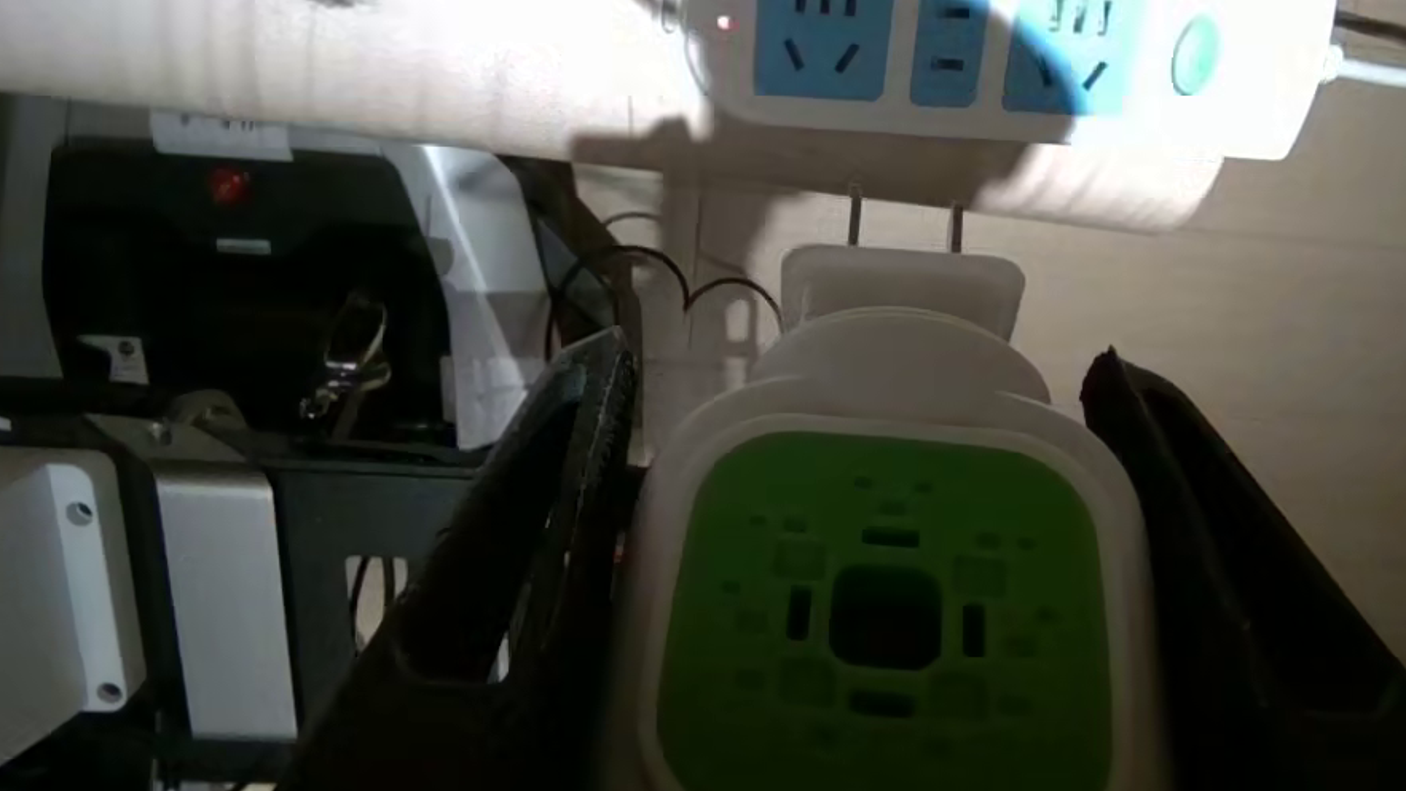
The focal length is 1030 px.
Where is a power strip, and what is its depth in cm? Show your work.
Position in the image: (911, 29)
Edges: (683, 10), (1323, 65)
Apparent span = sqrt((1323 - 683)^2 + (65 - 10)^2) = 642 px
Actual span: about 17.3 cm
Distance = focal length * actual span / apparent span = 1030 * 17.3 / 642 = 27.8 cm
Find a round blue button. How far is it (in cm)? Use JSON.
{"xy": [1193, 66], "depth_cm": 27.4}
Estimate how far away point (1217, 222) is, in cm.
112.4
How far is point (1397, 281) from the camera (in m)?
1.151
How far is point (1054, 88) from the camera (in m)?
0.276
